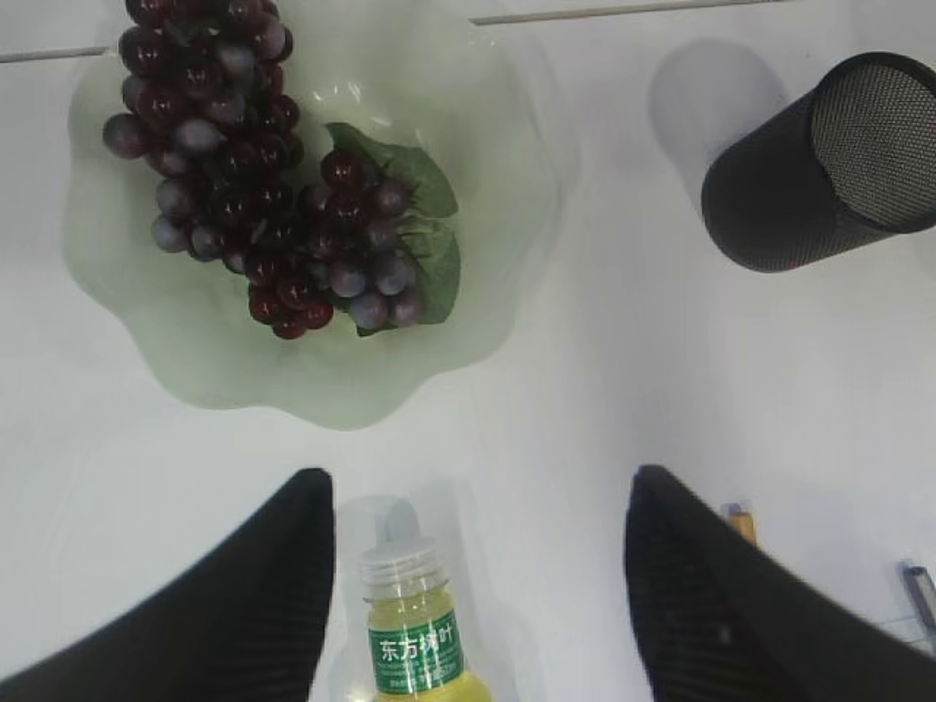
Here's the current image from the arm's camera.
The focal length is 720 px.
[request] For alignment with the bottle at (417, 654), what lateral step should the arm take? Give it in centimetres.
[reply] left: 2.5 centimetres
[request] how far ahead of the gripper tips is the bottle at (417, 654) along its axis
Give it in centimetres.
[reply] 14.1 centimetres
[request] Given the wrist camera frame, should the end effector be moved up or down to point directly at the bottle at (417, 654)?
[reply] down
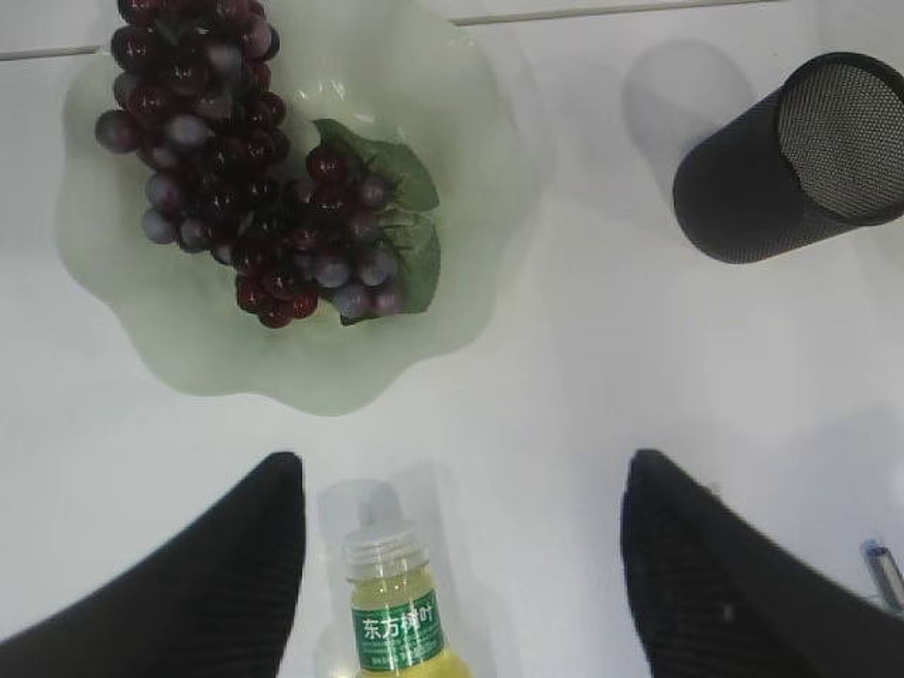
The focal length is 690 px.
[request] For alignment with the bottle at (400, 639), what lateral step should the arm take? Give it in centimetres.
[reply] left: 2.6 centimetres
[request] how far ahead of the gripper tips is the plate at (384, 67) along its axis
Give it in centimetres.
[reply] 29.0 centimetres
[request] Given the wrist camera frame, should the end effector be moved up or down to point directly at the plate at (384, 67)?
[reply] up
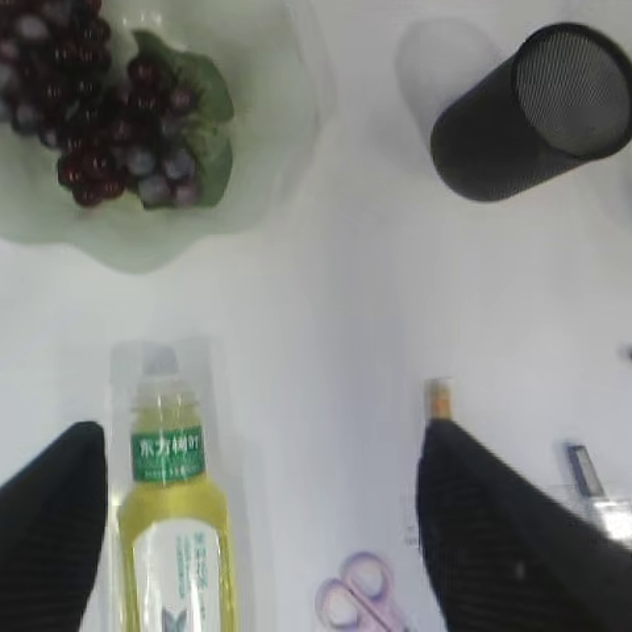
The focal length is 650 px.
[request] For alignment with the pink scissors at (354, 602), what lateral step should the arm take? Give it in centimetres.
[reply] right: 6.2 centimetres
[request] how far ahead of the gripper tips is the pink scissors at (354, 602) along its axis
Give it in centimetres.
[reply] 21.5 centimetres
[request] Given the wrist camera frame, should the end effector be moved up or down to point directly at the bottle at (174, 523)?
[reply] down
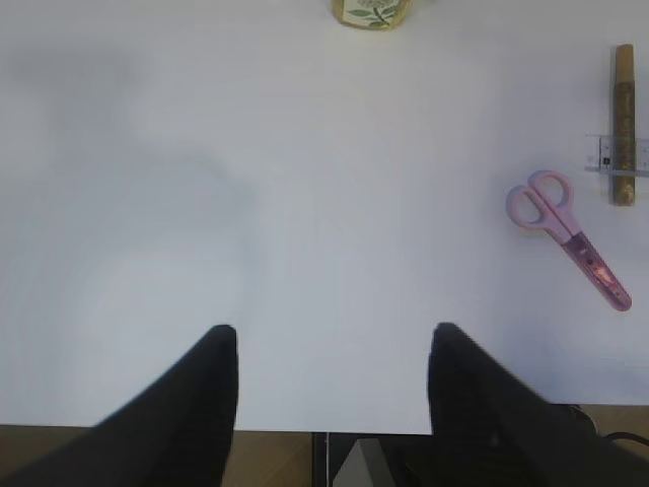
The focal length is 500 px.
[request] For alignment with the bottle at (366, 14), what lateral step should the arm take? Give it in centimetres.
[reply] right: 2.7 centimetres
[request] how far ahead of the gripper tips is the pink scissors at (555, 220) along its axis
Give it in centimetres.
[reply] 26.8 centimetres
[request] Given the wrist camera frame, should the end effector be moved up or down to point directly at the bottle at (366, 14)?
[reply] up
